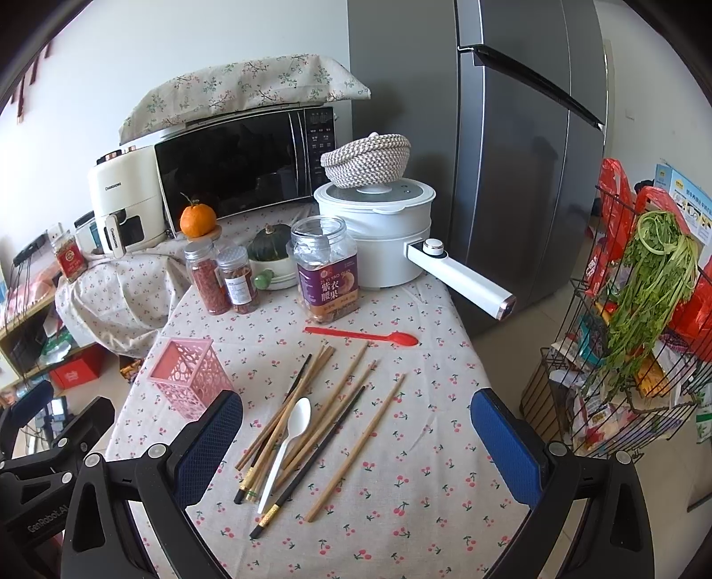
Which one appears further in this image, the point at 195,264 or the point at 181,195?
the point at 181,195

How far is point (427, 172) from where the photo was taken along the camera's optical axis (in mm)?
598

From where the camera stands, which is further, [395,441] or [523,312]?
[523,312]

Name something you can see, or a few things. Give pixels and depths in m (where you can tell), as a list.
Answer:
- wire rack [629, 393]
- white spoon [299, 419]: 0.325 m

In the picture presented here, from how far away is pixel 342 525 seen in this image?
0.224m

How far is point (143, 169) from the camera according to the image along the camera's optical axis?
0.477 m

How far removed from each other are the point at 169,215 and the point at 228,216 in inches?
6.22

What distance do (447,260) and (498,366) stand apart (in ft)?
1.630

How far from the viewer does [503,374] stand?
724 mm

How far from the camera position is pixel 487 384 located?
14.10 inches

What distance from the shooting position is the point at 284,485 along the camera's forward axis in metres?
0.261

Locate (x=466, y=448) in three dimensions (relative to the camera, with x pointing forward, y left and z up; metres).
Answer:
(0.284, -0.131, -0.164)

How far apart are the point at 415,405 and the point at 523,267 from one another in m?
0.634

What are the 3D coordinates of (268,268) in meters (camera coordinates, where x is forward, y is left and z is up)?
(0.500, 0.171, 0.084)

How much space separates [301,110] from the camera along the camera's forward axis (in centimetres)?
51.1

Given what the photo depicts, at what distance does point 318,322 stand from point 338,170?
0.925 ft

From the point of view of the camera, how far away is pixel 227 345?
0.436 metres

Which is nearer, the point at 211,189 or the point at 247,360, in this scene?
the point at 247,360
